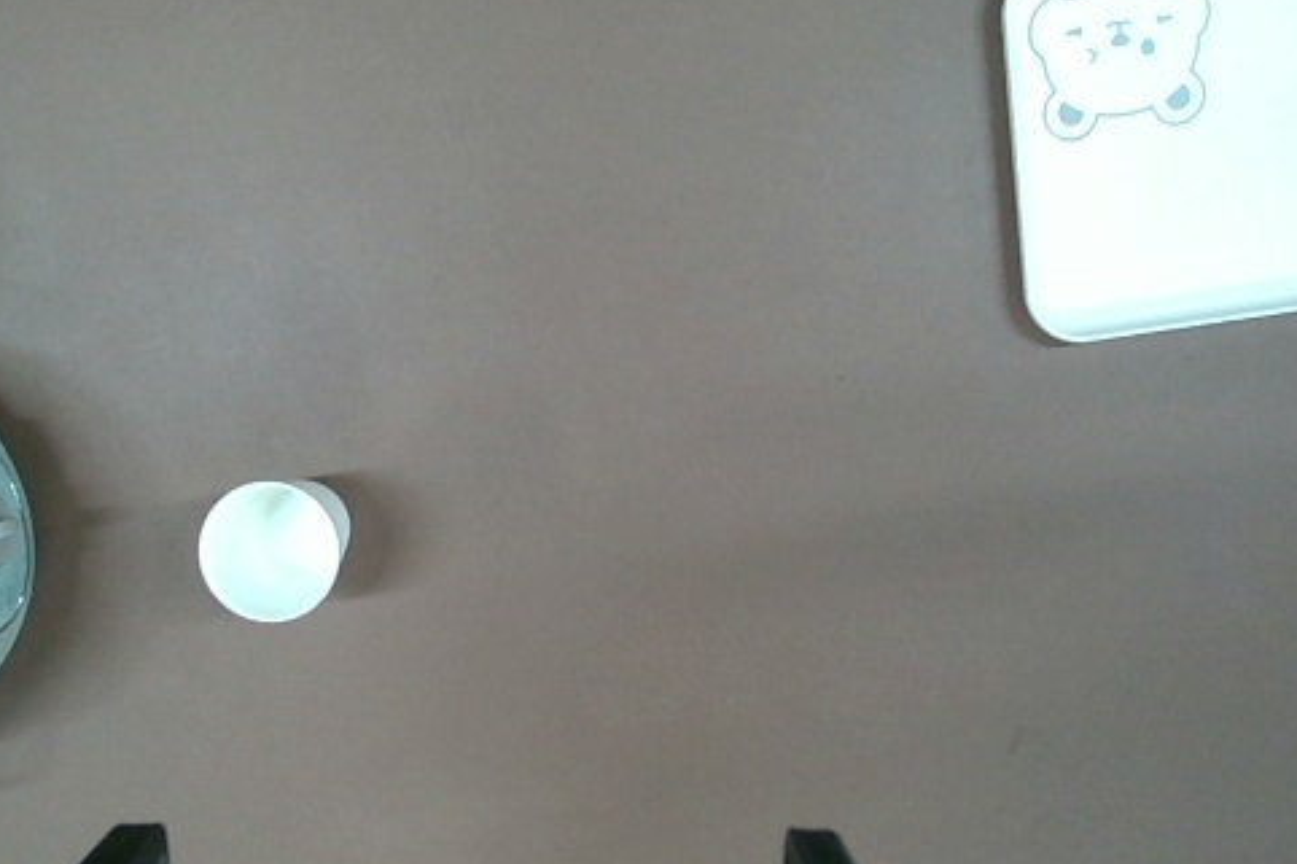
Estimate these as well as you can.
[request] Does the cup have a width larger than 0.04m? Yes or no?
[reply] yes
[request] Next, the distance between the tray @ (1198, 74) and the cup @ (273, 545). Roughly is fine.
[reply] 0.59m
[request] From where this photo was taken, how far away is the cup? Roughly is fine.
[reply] 0.57m
